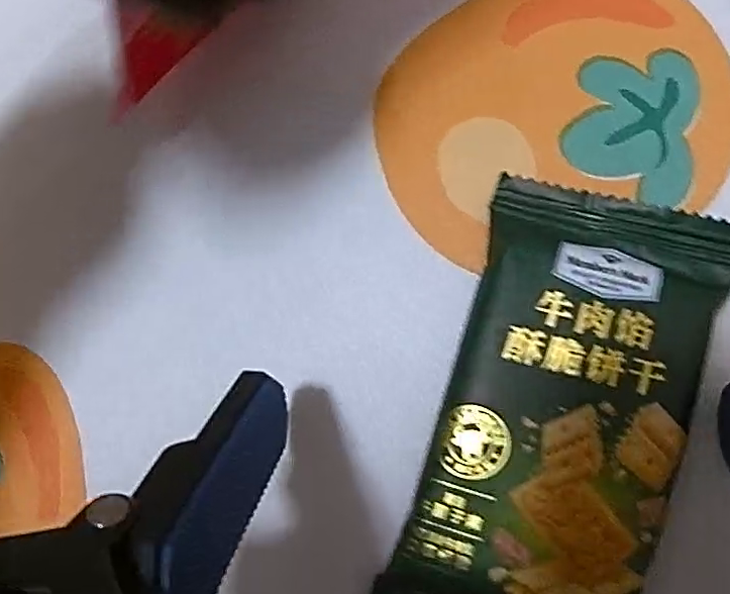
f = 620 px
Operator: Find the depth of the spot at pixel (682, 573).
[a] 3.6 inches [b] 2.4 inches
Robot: [a] 3.6 inches
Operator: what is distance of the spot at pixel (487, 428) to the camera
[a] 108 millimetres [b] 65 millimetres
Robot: [a] 108 millimetres
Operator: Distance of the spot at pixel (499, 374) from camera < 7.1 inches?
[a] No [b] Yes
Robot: [b] Yes
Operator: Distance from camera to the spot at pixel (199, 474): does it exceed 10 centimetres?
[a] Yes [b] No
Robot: [b] No
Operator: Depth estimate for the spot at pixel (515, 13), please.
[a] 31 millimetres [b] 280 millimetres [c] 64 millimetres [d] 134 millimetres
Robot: [d] 134 millimetres
